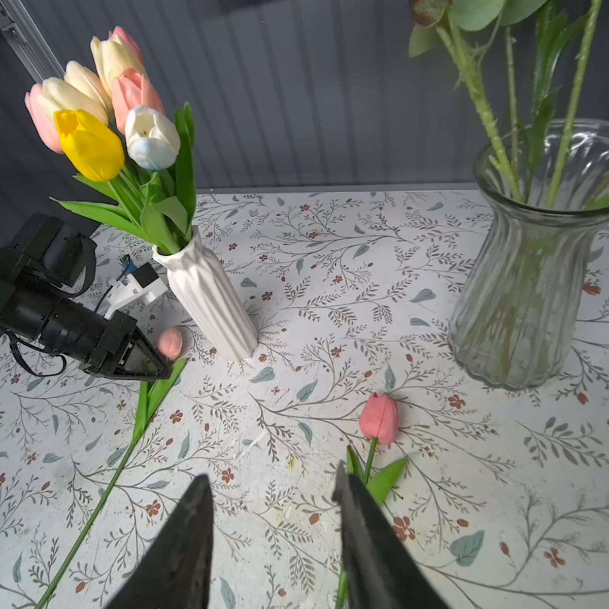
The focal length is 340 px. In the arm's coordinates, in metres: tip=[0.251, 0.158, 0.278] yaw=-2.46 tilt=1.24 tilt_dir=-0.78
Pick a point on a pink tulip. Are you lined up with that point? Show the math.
Pink tulip: at (381, 413)
Spot straight below the gripper: (371, 594)
Offset right in the picture: about 0.034 m
Offset up in the picture: about 0.124 m
Picture right, in the arm's axes = (cos(yaw), sin(yaw)) = (cos(-2.46), sin(-2.46)) = (-0.777, -0.630)
Picture up, in the arm's axes = (-sin(yaw), cos(yaw)) = (0.630, -0.777)
Move = offset right * picture right + offset up * picture up = 0.034 * (-0.777, -0.630) + 0.124 * (0.630, -0.777) = (0.052, -0.118) m
Target = tip + move = (0.251, 0.158) + (0.052, -0.118) = (0.303, 0.040) m
Length of the move = sqrt(0.052^2 + (-0.118)^2) = 0.129 m
Lined up (within 0.02 m)? 0.129 >= 0.02, so no
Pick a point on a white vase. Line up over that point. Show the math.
White vase: at (198, 280)
Spot straight below the gripper: (371, 594)
Offset right in the picture: about -0.124 m
Offset up in the picture: about 0.227 m
Picture right, in the arm's axes = (cos(yaw), sin(yaw)) = (cos(-2.46), sin(-2.46)) = (-0.777, -0.630)
Picture up, in the arm's axes = (-sin(yaw), cos(yaw)) = (0.630, -0.777)
Move = offset right * picture right + offset up * picture up = -0.124 * (-0.777, -0.630) + 0.227 * (0.630, -0.777) = (0.239, -0.098) m
Target = tip + move = (0.251, 0.158) + (0.239, -0.098) = (0.490, 0.060) m
Length of the move = sqrt(0.239^2 + (-0.098)^2) = 0.258 m
Lined up already (within 0.02 m)? 0.258 >= 0.02, so no
